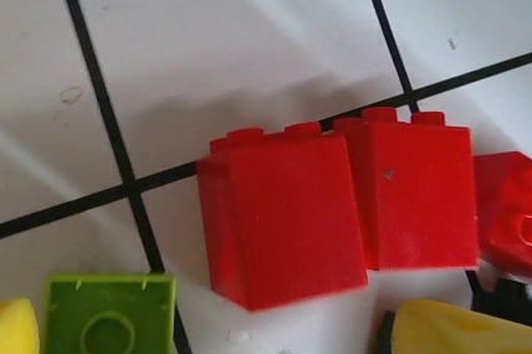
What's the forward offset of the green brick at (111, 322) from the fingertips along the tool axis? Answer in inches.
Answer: Around 0.8 in forward.
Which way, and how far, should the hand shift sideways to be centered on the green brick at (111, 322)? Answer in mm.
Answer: For the green brick at (111, 322): 25 mm to the left.
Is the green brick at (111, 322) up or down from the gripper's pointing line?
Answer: In the gripper frame, pointing straight at the green brick at (111, 322) requires the gripper to move down.
